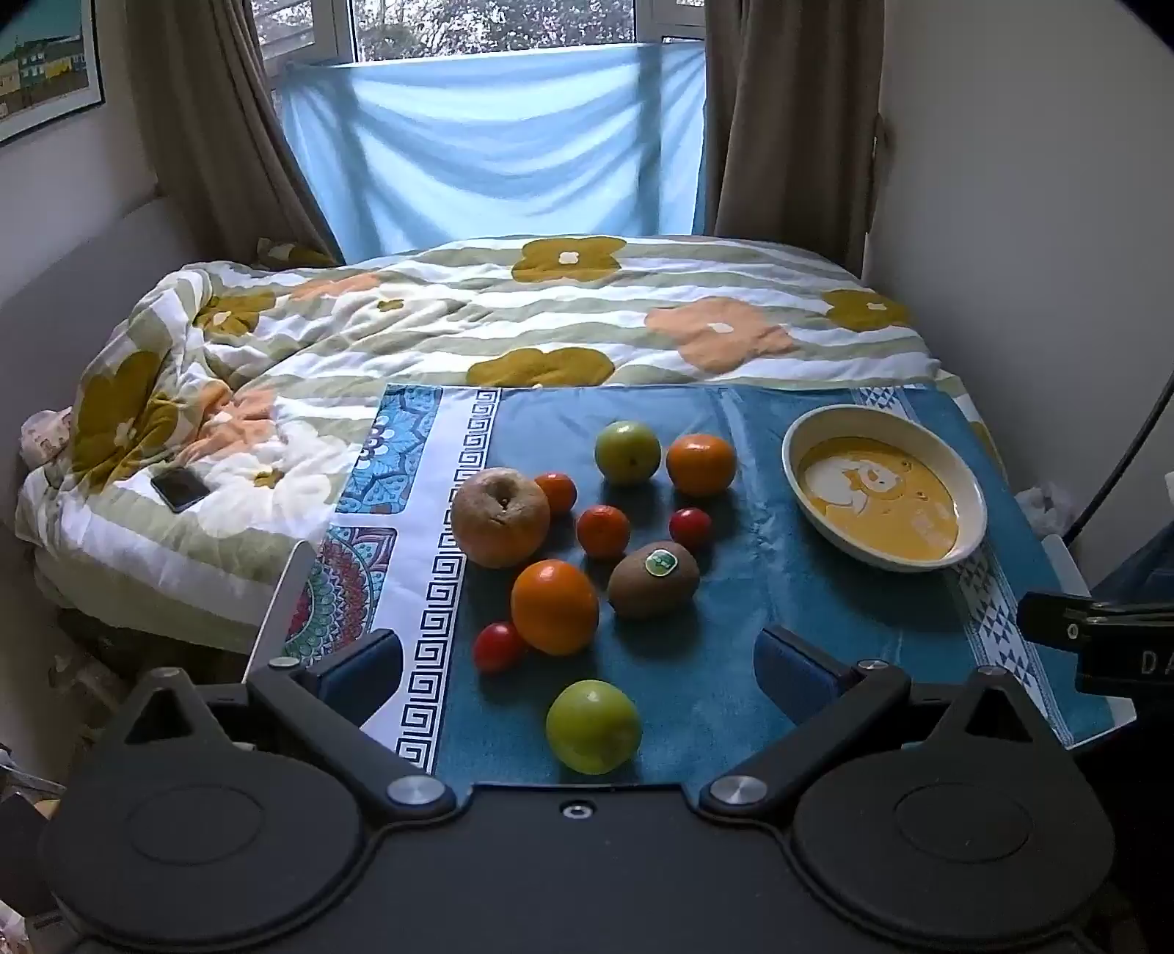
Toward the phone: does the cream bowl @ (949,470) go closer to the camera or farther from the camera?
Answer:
Farther.
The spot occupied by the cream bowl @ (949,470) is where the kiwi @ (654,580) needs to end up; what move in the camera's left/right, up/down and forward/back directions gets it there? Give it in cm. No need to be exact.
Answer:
31 cm right, 8 cm up and 8 cm forward.
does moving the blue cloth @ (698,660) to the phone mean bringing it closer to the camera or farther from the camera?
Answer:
Farther.
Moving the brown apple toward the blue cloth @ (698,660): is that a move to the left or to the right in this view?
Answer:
Right.
